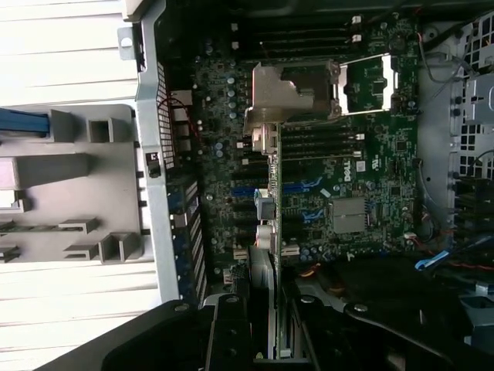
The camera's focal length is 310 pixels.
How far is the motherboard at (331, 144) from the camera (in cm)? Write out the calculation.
Physical size ≈ 29.2 cm
Endpoints: (191, 162), (417, 134)
Apparent size = √((417 - 191)² + (162 - 134)²) = 228 px
Depth = focal length · physical size / apparent size = 310 · 29.2 / 228 = 39.7 cm
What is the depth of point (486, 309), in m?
0.309
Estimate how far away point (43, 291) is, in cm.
42.8
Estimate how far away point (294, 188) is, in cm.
38.9
